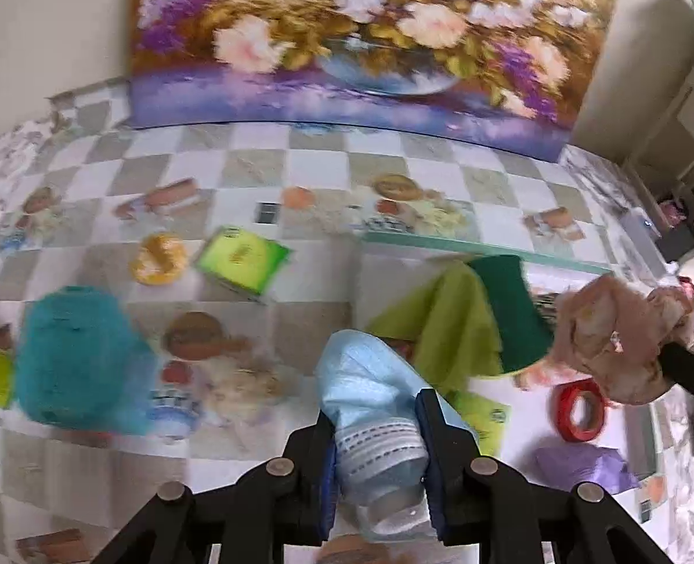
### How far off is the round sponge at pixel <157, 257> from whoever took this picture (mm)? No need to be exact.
271

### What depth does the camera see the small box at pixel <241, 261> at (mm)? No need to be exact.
270

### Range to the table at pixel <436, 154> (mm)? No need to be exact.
406

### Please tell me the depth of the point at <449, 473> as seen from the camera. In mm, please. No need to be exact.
74

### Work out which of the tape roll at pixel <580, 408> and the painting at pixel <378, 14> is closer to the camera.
tape roll

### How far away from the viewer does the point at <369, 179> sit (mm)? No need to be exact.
366

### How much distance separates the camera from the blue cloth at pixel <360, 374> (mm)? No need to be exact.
118

